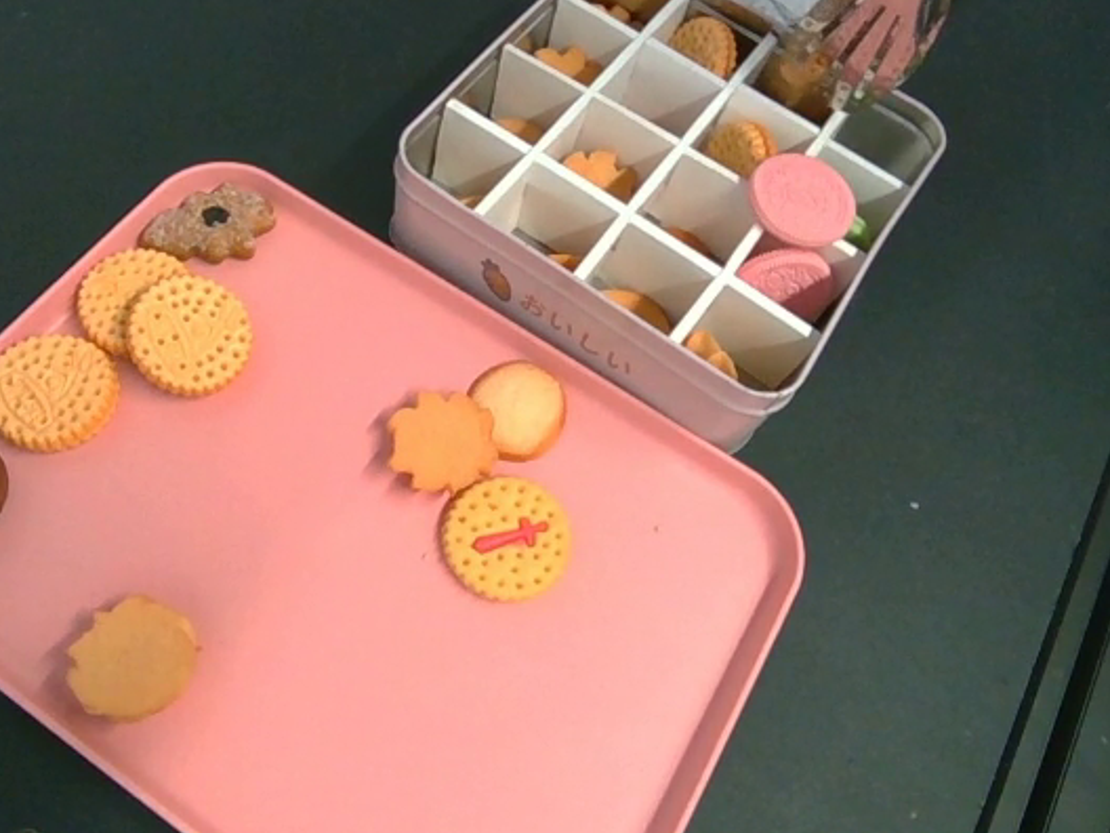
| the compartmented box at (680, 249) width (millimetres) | 184 |
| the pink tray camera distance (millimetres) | 312 |
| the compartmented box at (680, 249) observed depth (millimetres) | 356 |
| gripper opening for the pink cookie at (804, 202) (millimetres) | 43 |
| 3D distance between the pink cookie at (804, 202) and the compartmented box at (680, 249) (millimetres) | 59 |
